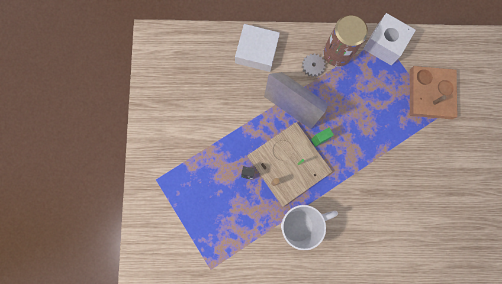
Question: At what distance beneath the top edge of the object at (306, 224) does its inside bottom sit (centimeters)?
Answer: 8

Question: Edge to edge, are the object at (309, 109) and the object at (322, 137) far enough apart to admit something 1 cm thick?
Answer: Yes.

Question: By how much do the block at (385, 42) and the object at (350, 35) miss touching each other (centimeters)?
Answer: 3

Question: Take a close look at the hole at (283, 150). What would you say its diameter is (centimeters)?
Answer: 4

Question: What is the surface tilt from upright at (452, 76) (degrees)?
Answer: 90

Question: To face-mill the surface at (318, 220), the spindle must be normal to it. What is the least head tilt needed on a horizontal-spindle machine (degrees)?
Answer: 5

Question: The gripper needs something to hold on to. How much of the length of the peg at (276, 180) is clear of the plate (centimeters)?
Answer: 6

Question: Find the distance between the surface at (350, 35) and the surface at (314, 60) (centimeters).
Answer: 12

